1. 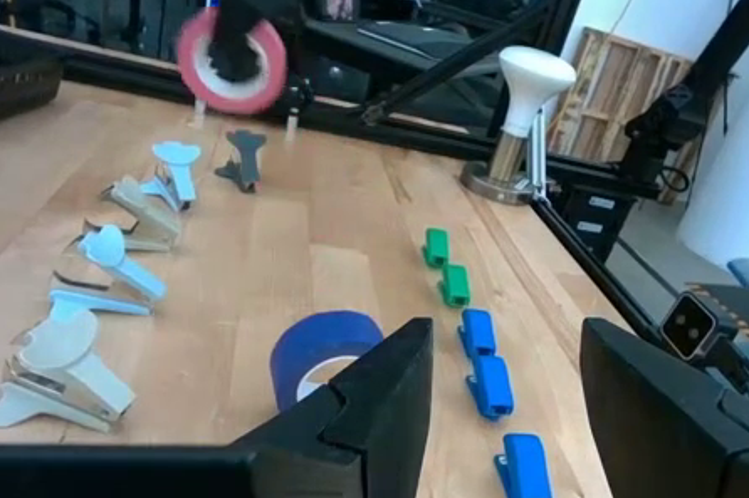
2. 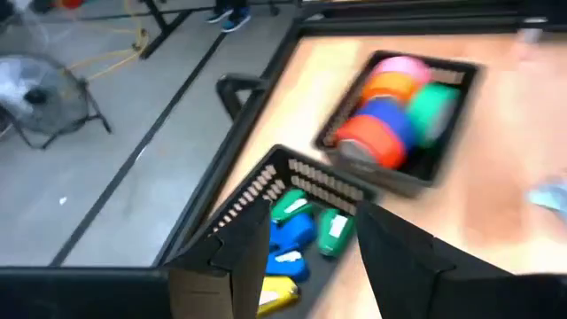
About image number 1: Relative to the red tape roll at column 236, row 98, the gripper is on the right.
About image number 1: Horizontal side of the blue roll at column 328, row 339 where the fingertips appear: right
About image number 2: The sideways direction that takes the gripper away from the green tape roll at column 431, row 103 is left.
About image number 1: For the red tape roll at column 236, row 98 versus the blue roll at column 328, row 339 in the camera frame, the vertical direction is up.
